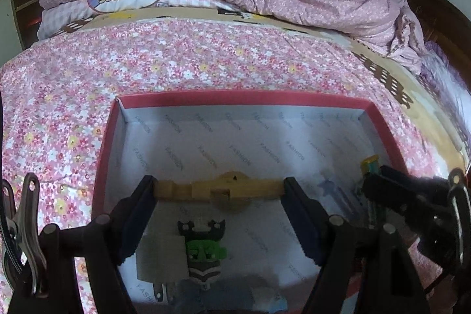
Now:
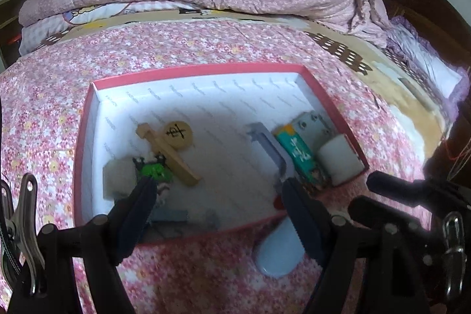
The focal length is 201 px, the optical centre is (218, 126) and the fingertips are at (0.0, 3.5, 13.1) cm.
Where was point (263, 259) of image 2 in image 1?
out of view
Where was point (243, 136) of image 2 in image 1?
[313, 188]
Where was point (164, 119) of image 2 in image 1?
[216, 161]
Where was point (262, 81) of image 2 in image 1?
[329, 116]
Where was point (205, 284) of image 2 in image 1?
out of view
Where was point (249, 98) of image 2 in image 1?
[317, 138]
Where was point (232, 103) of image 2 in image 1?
[300, 144]
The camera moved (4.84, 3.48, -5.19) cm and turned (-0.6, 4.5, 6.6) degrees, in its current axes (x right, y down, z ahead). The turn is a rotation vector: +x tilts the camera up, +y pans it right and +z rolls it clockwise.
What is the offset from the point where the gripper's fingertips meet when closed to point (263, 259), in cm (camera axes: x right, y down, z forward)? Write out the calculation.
Match in image 1: out of view, so can't triangulate
Depth by eye ≈ 13.2 cm
Right of the camera ≈ 3.6 cm
Down from the camera ≈ 10.7 cm
Offset = (right, down, depth) - fingertips = (3.6, 10.7, 13.2) - (0.0, 3.5, 13.1) = (3.6, 7.2, 0.1) cm
Between the fingers? no
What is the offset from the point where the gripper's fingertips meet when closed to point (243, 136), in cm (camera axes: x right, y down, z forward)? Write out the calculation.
Match in image 1: (313, 188)
Lens distortion: too large to triangulate
Depth by eye ≈ 21.2 cm
Right of the camera = (x - centre x) × depth / focal length = (243 - 218) × 21.2 / 201 = 2.6 cm
Down from the camera = (y - centre y) × depth / focal length = (136 - 126) × 21.2 / 201 = 1.1 cm
Offset = (right, down, depth) - fingertips = (2.6, 1.1, 21.2) - (0.0, 3.5, 13.1) = (2.6, -2.4, 8.1) cm
Between the fingers? no
